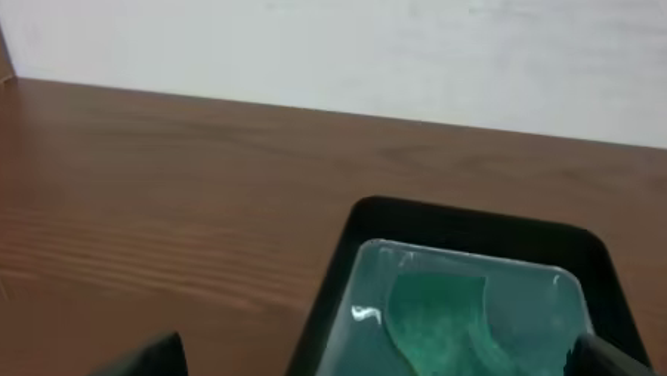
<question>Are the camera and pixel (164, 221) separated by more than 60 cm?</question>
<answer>nope</answer>
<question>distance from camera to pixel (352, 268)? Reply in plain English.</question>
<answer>Pixel (352, 268) has a depth from the camera of 35.4 cm.</answer>
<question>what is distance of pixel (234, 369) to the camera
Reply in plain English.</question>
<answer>The camera sees pixel (234, 369) at a depth of 28.7 cm.</answer>
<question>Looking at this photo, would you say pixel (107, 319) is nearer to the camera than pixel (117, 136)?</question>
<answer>yep</answer>
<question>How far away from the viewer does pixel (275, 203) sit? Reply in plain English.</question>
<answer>The depth of pixel (275, 203) is 43.8 cm.</answer>
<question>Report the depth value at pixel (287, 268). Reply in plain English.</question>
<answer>From where the picture was taken, pixel (287, 268) is about 36.3 cm away.</answer>
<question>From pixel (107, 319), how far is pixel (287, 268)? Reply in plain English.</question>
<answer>The actual distance between pixel (107, 319) and pixel (287, 268) is close to 12.1 cm.</answer>
